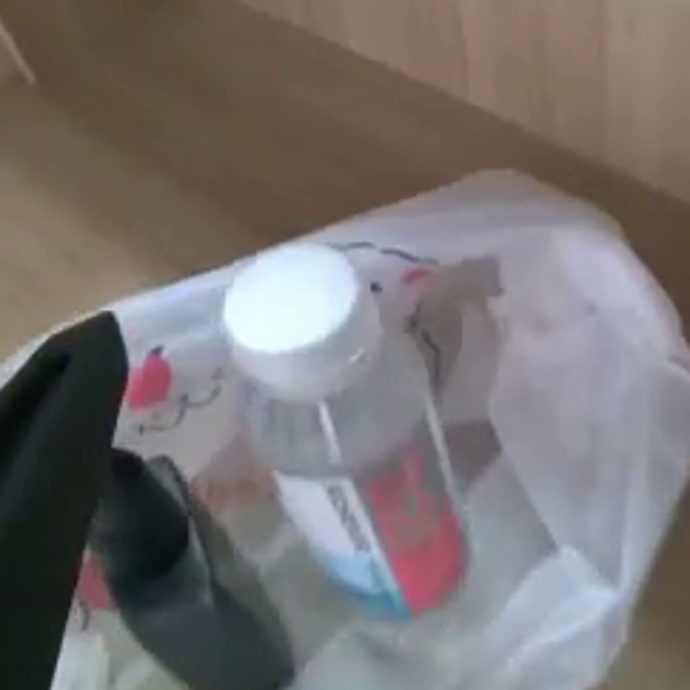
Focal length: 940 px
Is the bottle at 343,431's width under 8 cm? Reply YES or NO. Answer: YES
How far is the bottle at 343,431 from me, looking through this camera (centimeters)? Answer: 26.4 cm
